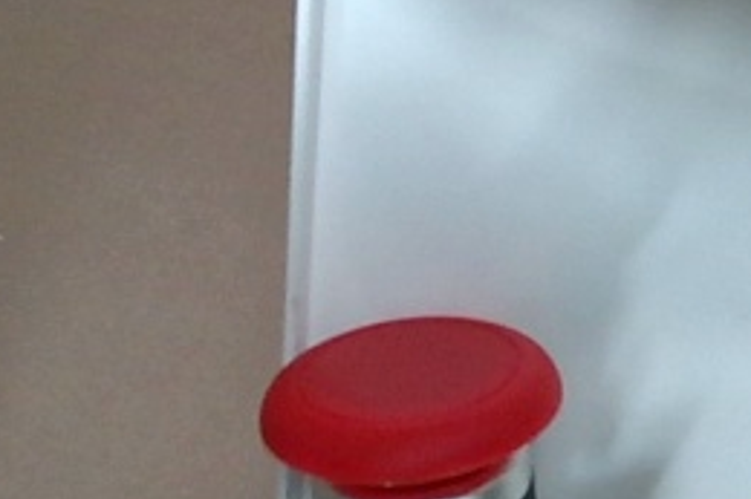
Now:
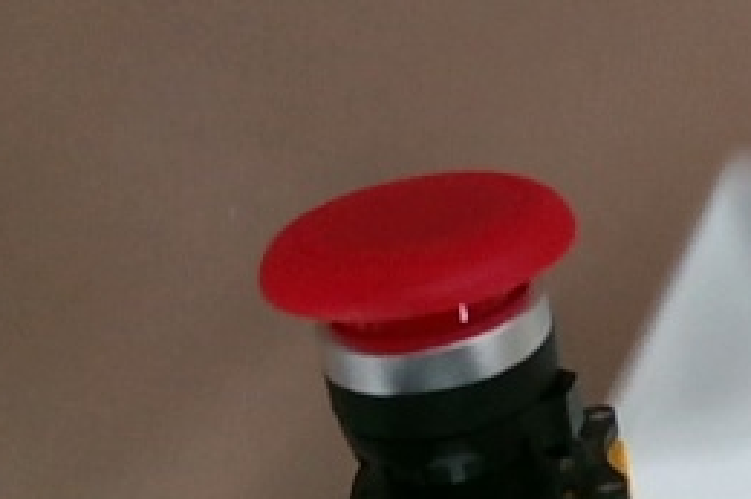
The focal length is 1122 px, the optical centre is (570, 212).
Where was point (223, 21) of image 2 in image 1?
out of view
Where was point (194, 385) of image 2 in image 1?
[28, 446]
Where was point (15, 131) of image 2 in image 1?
out of view
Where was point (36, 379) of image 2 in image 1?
out of view
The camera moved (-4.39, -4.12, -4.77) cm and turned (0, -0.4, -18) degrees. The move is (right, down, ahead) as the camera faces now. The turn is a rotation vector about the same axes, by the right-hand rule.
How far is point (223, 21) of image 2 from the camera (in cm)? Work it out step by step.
In image 1: out of view, so can't triangulate
Estimated depth ≈ 34.3 cm
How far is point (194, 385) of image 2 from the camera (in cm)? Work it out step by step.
In image 1: (28, 446)
Lens distortion: small
With the camera's turn undone = (28, 446) rotated by (0, 0.4, 18) degrees = (-8, 268)
Disparity in x = -8 - 194 = -202 px
Pixels from centre = -8 - 570 = -578 px
Depth = (focal length × move right - pixels from centre × move ahead) / disparity = (1122 × (-4.39) - (-578) × (-4.77)) / (-202) = (-4925.58 - 2757.06) / (-202) = -7682.64 / (-202) = 38.0 cm
